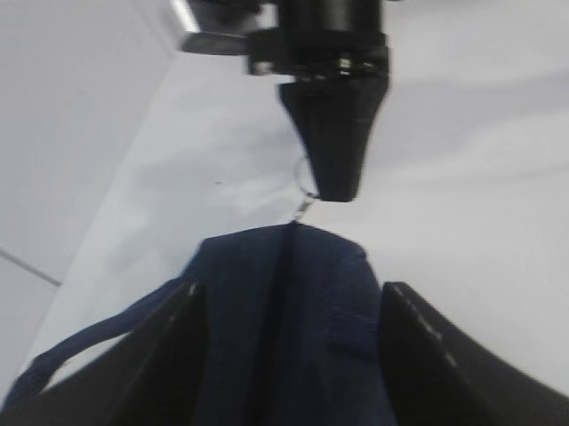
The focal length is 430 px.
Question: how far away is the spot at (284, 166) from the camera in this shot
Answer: 16.7 in

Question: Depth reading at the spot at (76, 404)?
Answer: 2.5 in

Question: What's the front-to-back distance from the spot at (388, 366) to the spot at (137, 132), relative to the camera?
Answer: 16.3 in

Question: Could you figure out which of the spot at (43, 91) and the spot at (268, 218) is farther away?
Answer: the spot at (43, 91)

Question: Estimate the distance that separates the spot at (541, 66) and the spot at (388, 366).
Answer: 15.7 in

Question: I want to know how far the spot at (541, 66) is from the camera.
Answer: 15.9 in

